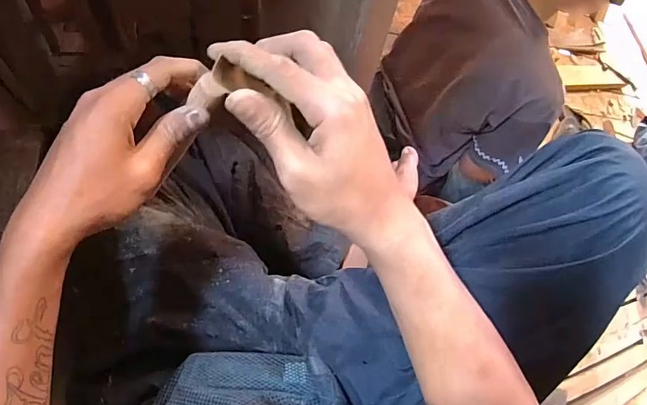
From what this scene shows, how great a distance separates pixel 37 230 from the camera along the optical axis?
230 mm

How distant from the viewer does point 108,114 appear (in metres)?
0.250

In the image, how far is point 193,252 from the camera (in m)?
0.434

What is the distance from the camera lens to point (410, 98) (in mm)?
1004

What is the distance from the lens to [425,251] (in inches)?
11.68

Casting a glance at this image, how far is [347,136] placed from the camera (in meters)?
0.268

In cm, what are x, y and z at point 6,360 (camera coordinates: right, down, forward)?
(-18.3, 9.9, 21.7)

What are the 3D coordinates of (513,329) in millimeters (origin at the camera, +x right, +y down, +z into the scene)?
(156, 97, 338)

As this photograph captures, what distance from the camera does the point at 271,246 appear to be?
0.573 metres

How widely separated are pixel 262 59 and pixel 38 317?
0.692ft

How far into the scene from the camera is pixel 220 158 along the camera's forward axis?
1.726ft

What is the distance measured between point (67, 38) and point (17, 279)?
0.902 metres

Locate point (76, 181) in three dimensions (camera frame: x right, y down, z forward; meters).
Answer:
(-0.143, -0.013, 0.242)

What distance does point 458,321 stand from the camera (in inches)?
11.72
